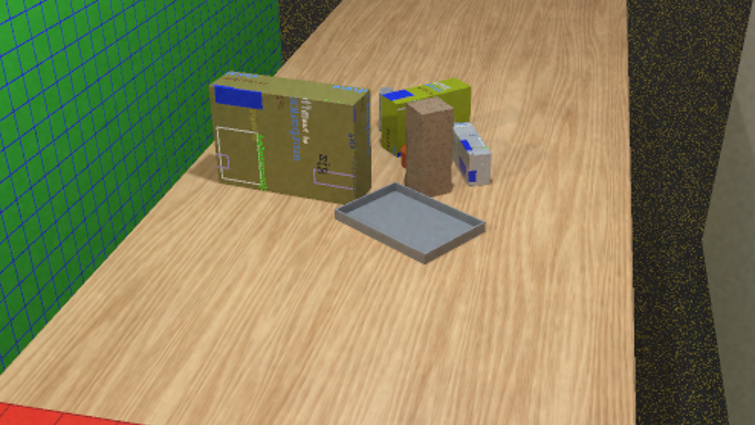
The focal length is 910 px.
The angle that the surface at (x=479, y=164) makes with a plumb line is 0 deg.
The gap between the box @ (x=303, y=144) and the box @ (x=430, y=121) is 39 mm.
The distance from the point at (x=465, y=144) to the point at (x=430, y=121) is 89 mm.
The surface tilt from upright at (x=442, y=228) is 90 deg.
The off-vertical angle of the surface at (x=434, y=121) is 1 deg.
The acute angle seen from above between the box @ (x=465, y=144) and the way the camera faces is 10 deg.
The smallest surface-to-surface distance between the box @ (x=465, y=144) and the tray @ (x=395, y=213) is 67 mm.
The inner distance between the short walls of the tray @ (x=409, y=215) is 130 mm.
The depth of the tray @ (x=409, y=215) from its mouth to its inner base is 10 mm.
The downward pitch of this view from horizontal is 29 deg.
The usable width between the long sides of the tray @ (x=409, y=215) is 89 mm.
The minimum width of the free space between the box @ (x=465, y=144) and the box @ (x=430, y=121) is 25 mm.
